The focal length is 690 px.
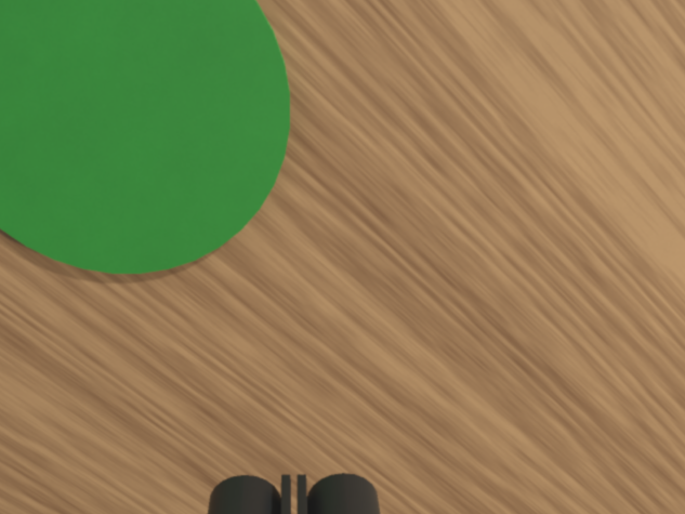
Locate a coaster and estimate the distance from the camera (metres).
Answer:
(108, 120), 0.174 metres

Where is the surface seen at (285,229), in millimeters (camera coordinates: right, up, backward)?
(-16, 8, -193)

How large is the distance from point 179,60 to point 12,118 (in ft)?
0.149

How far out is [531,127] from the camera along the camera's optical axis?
185 millimetres

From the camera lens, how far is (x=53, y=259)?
0.188m

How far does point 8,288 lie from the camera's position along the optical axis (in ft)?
0.641

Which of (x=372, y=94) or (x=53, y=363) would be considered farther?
(x=53, y=363)

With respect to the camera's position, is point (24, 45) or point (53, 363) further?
point (53, 363)

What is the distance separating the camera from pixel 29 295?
197 millimetres

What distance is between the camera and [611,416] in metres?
0.226

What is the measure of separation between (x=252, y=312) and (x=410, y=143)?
6.7 cm

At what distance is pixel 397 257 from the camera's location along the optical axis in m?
0.199

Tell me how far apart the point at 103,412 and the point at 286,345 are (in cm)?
6.2

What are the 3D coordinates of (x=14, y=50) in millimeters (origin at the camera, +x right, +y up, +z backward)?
(-80, 50, -165)

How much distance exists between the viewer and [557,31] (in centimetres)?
17.6

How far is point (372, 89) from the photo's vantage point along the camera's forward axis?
0.586 feet

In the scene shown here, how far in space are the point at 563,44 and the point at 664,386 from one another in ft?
0.377
